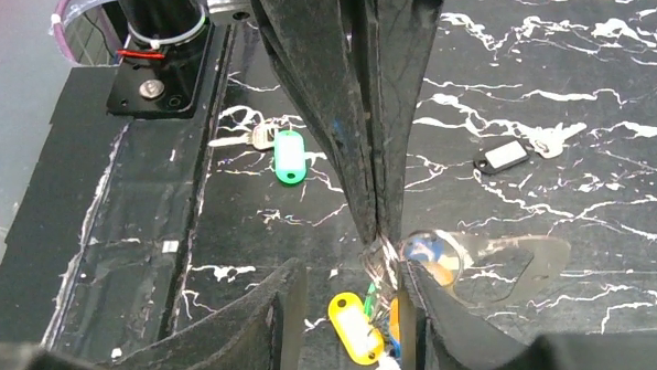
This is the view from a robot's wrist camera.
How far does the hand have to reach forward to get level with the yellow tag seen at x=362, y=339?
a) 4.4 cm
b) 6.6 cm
a

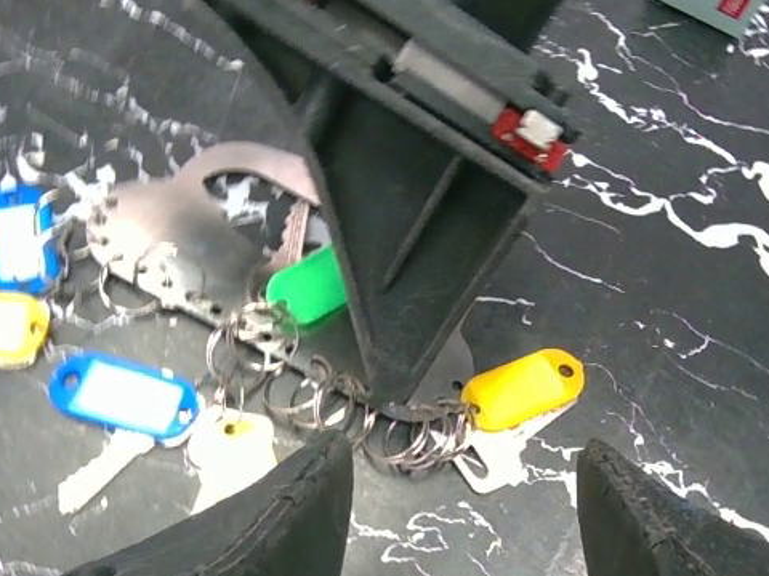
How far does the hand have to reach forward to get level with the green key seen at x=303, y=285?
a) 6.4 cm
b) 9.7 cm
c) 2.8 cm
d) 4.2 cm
b

